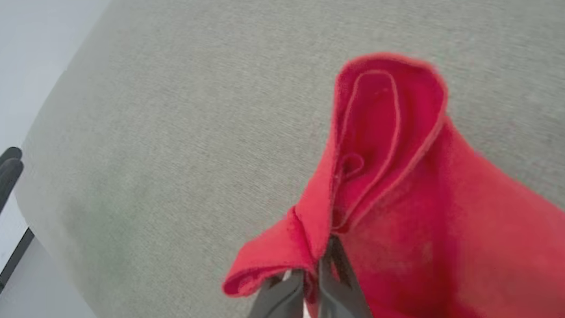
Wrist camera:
(1) So how far away from us is the surface at (225, 84) in this picture?
(a) 17 cm
(b) 32 cm
(c) 9 cm
Solution: (b) 32 cm
(2) Is the surface at (180, 37) farther from the camera than the surface at (462, 103)?
(a) No
(b) Yes
Solution: (b) Yes
(3) I need to know which is nearer the camera, the surface at (45, 125) or the surface at (160, 212).
(a) the surface at (160, 212)
(b) the surface at (45, 125)
Solution: (a) the surface at (160, 212)
(4) Between the surface at (506, 46) and the surface at (46, 204), which is at greater depth?
(a) the surface at (46, 204)
(b) the surface at (506, 46)
Solution: (a) the surface at (46, 204)
(5) I want to know how far the surface at (225, 84) is from the surface at (506, 46).
(a) 5 cm
(b) 24 cm
(c) 11 cm
Solution: (b) 24 cm
(6) distance the surface at (160, 212) and the surface at (46, 204)
(a) 21 cm
(b) 43 cm
Solution: (a) 21 cm
